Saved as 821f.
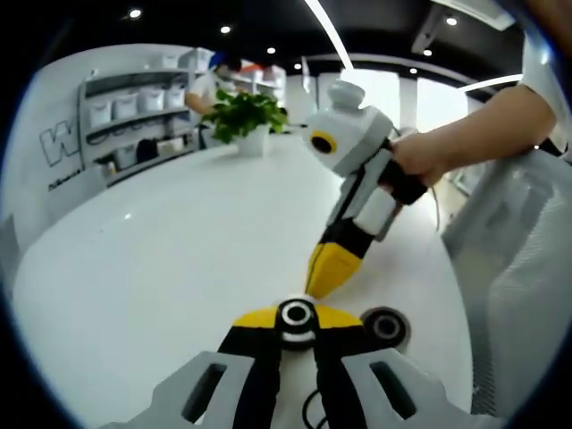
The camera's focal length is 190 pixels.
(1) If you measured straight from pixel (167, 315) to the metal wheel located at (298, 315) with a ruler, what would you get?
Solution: approx 0.118 m
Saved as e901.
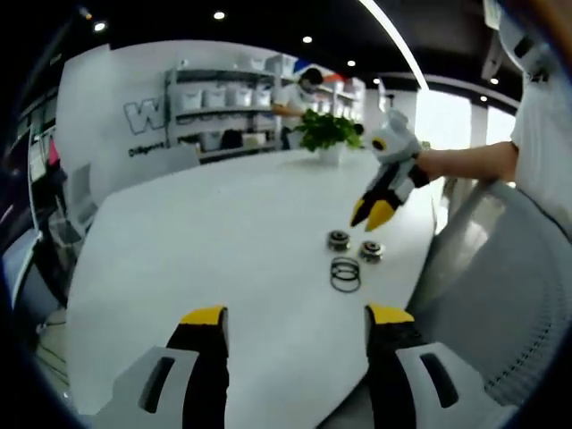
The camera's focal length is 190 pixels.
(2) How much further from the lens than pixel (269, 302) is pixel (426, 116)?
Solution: Pixel (426, 116) is farther by 3.198 m.
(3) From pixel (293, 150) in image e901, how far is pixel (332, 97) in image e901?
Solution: Roughly 2.586 m.
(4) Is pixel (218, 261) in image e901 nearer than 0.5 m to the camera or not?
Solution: Yes
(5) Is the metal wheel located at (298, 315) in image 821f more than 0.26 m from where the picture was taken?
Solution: No
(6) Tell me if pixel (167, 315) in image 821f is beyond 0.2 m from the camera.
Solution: No
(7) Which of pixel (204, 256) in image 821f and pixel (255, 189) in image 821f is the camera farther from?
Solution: Pixel (255, 189) in image 821f, by depth.
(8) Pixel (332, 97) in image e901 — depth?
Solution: Its depth is about 3.152 m.
